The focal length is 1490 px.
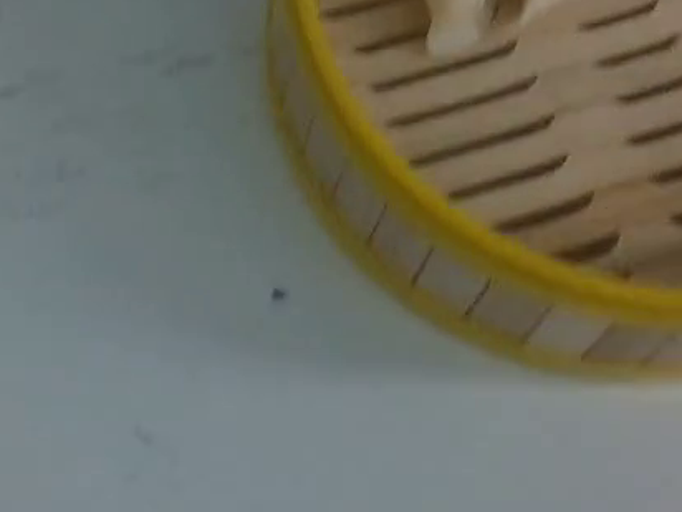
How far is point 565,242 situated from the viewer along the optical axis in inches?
17.34

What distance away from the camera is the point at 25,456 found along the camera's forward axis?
0.422 metres

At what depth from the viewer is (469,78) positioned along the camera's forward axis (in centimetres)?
45.5

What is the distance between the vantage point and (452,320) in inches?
17.57

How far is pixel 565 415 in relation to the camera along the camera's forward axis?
1.486 feet

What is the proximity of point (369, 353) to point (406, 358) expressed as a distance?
0.011m

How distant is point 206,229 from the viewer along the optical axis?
1.502 feet

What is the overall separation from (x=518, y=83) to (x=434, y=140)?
34 mm

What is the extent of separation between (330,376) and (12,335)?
0.095 meters

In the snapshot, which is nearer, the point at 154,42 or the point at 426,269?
the point at 426,269

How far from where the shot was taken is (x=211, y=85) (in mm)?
477

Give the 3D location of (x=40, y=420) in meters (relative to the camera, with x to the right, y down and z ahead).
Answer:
(-0.087, 0.047, 0.426)

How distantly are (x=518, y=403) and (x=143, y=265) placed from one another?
0.120m

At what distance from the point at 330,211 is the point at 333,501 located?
3.40 inches

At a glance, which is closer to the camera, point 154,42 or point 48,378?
point 48,378

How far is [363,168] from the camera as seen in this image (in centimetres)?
41.1

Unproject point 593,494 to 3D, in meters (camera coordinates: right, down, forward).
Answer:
(0.074, 0.070, 0.445)

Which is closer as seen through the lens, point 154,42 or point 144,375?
point 144,375

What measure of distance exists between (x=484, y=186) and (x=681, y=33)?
0.277ft

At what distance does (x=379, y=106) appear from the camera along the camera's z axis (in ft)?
1.475

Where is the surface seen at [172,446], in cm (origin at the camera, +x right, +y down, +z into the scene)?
(-4.9, 5.5, 43.0)
